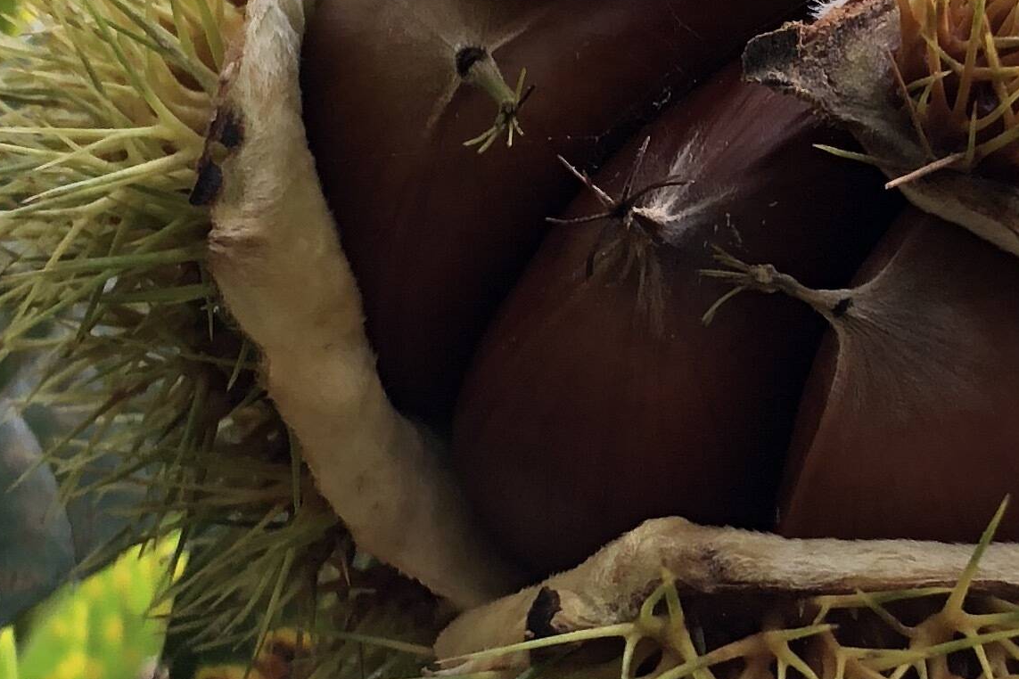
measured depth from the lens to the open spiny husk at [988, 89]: 173 mm
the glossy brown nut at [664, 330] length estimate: 31 mm
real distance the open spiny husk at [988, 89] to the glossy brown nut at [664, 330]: 23 mm
